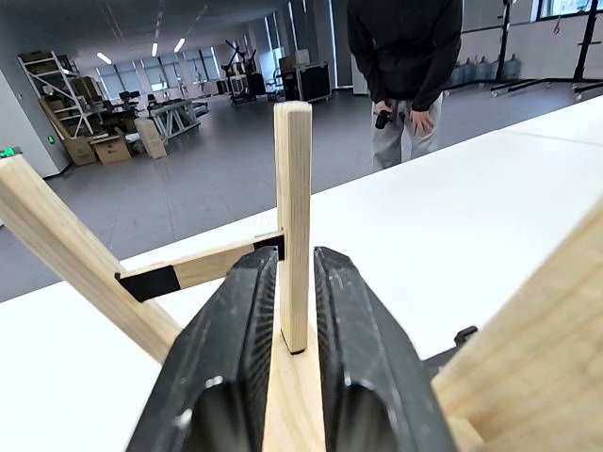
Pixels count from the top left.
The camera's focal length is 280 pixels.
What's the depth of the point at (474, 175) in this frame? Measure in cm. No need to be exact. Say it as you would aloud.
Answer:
fifty-eight centimetres
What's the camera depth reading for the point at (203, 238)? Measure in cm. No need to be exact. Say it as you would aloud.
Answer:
fifty-two centimetres
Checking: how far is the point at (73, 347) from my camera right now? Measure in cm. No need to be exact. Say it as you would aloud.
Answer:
thirty-six centimetres
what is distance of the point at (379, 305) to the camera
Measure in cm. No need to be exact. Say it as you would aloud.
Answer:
seven centimetres
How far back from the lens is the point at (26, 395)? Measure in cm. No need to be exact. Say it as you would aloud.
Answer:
thirty-one centimetres
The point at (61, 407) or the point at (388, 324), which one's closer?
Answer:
the point at (388, 324)
